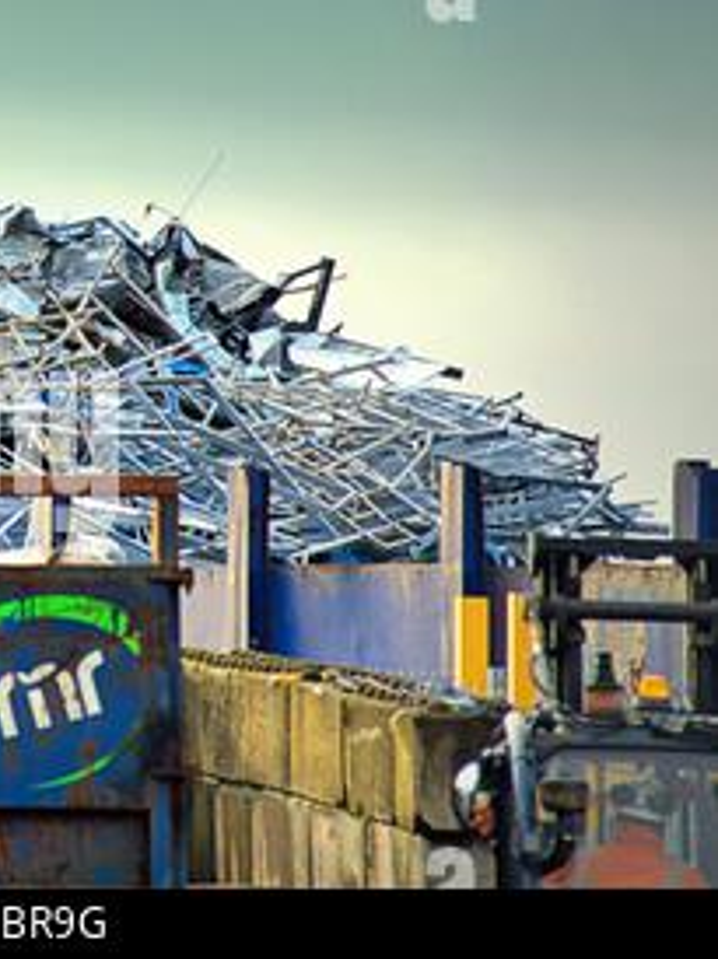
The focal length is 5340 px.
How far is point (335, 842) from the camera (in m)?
20.641
